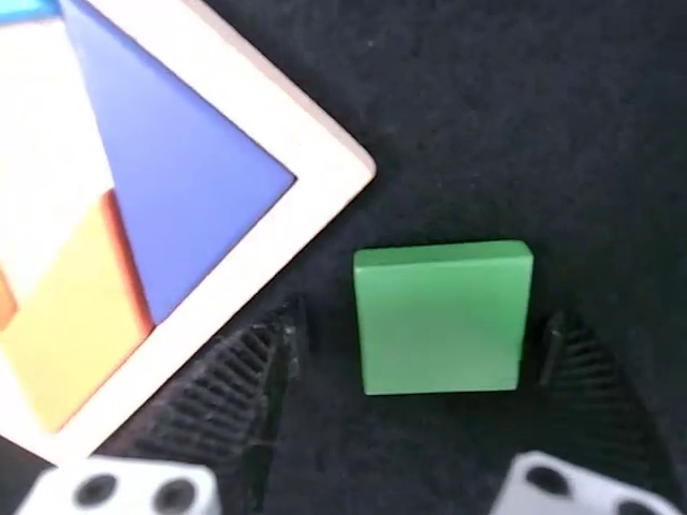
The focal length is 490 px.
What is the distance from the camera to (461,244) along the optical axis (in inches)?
4.10

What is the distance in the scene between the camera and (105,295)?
0.357 ft

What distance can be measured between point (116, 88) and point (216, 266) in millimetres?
39

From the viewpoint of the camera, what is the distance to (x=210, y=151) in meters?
0.09

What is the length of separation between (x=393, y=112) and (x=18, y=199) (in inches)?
3.13

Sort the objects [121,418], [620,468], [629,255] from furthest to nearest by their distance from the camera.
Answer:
[121,418] → [629,255] → [620,468]

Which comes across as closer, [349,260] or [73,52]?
[73,52]

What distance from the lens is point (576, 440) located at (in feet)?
0.28

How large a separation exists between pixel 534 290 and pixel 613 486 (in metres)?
0.04

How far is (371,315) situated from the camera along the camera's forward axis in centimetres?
10.5

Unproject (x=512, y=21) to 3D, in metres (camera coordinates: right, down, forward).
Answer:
(0.030, -0.039, 0.084)

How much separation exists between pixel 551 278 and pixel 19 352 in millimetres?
126

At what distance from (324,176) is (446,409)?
2.87 inches

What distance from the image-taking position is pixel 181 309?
0.11 m

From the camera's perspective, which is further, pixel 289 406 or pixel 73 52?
pixel 289 406

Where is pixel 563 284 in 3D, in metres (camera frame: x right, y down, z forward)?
(0.050, 0.008, 0.109)

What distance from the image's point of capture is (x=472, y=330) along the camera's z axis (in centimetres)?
10.5

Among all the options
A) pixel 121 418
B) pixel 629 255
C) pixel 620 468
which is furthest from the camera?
pixel 121 418

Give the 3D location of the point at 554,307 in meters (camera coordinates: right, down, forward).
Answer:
(0.049, 0.013, 0.111)

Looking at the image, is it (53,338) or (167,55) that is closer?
(167,55)

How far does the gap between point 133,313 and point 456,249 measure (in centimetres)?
7.3

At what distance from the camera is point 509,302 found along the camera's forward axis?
0.333 ft

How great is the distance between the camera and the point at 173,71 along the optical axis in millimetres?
86
